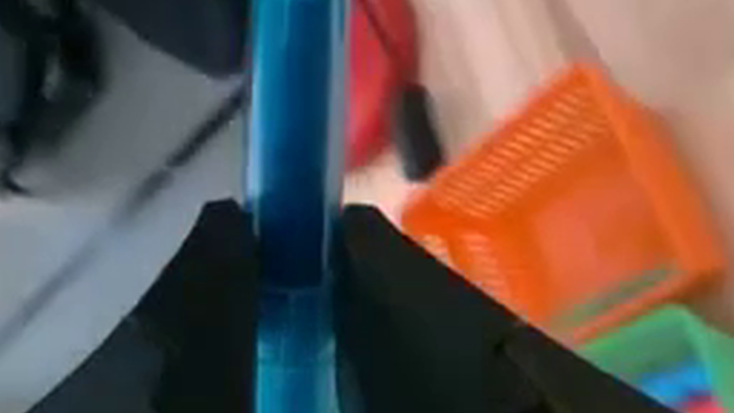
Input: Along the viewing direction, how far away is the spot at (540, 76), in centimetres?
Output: 54.4
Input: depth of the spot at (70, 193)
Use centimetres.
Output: 331.9
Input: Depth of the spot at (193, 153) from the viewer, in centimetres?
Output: 262.3
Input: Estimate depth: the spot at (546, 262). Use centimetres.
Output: 53.7
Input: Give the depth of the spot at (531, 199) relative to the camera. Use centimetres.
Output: 54.2
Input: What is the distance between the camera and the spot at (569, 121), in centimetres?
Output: 48.9
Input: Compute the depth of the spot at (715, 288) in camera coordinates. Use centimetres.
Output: 46.1
